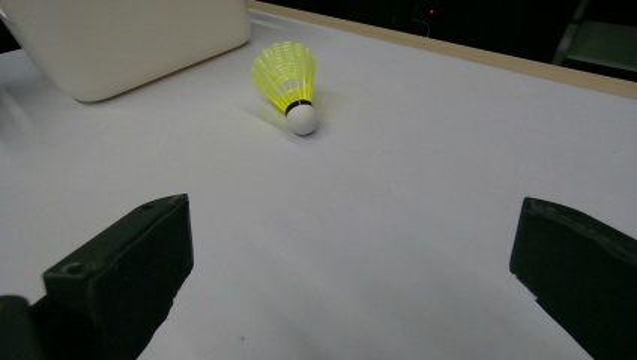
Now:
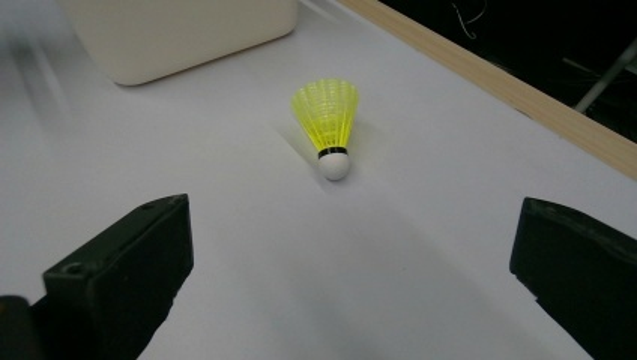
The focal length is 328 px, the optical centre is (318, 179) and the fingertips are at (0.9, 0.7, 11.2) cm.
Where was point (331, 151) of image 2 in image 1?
[296, 105]
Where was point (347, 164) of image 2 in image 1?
[315, 116]
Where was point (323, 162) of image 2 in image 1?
[290, 116]
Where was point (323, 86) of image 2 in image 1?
[278, 49]
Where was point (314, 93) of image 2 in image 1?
[271, 57]
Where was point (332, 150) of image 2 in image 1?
[297, 104]
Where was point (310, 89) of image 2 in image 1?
[266, 55]
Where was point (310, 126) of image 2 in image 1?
[272, 89]
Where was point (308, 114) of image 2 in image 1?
[269, 78]
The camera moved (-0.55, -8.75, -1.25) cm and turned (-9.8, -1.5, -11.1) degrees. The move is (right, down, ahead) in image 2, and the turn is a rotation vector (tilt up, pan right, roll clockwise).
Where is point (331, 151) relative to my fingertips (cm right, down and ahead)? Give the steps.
Match in image 1: (296, 105)
Lens distortion: small
Without the rotation = (296, 105) rotated by (9.8, 1.5, 11.1) degrees = (325, 41)
Parallax in y = 41 − 151 = -110 px
Pixels from centre = 41 − 179 = -138 px
Depth = (focal length × move down − pixels from centre × move ahead) ÷ parallax = (328 × (-8.75) − (-138) × (-1.25)) ÷ (-110) = (-2870 − 172.5) ÷ (-110) = -3042.5 ÷ (-110) = 27.7 cm
Right of the camera = (x − centre x) × depth ÷ focal length = (331 − 318) × 27.7 ÷ 328 = 1.1 cm
Down from the camera = (y − centre y) × depth ÷ focal length = (151 − 179) × 27.7 ÷ 328 = -2.4 cm
From the fingertips = (right, down, depth) − fingertips = (1.1, -2.4, 27.7) − (0.9, 0.7, 11.2) = (0.2, -3.1, 16.5) cm
Between the fingers? no
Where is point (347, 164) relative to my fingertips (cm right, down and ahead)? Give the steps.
Match in image 1: (315, 116)
Lens distortion: small
Without the rotation = (315, 116) rotated by (9.8, 1.5, 11.1) degrees = (342, 57)
Parallax in y = 57 − 164 = -107 px
Pixels from centre = 57 − 179 = -122 px
Depth = (focal length × move down − pixels from centre × move ahead) ÷ parallax = (328 × (-8.75) − (-122) × (-1.25)) ÷ (-107) = (-2870 − 152.5) ÷ (-107) = -3022.5 ÷ (-107) = 28.2 cm
Right of the camera = (x − centre x) × depth ÷ focal length = (347 − 318) × 28.2 ÷ 328 = 2.5 cm
Down from the camera = (y − centre y) × depth ÷ focal length = (164 − 179) × 28.2 ÷ 328 = -1.3 cm
From the fingertips = (right, down, depth) − fingertips = (2.5, -1.3, 28.2) − (0.9, 0.7, 11.2) = (1.6, -2.0, 17.0) cm
Between the fingers? no
